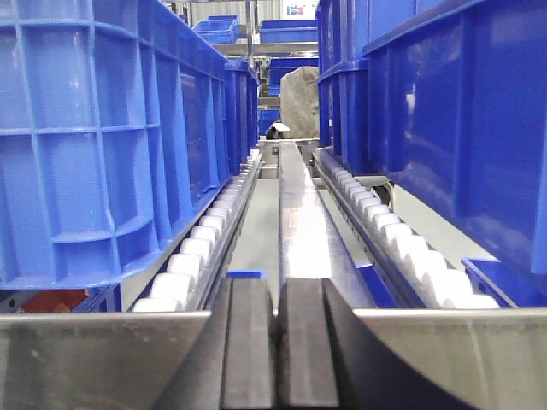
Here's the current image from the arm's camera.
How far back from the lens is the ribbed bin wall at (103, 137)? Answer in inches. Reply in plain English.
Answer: From the viewpoint of this photo, the ribbed bin wall at (103, 137) is 8.9in away.
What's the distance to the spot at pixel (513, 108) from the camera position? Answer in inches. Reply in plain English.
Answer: In this image, the depth of the spot at pixel (513, 108) is roughly 9.6in.
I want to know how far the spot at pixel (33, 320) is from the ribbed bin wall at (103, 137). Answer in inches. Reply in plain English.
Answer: The distance separating the spot at pixel (33, 320) and the ribbed bin wall at (103, 137) is roughly 3.8in.
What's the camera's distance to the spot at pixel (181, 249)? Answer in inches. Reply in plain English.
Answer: The spot at pixel (181, 249) appears at a camera distance of 13.5in.
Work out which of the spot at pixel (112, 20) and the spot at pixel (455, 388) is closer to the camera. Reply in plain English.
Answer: Comparing the spot at pixel (112, 20) and the spot at pixel (455, 388), the smaller distance from the camera belongs to the spot at pixel (455, 388).
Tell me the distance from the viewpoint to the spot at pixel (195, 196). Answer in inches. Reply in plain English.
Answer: The z-distance from the camera to the spot at pixel (195, 196) is 16.1in.
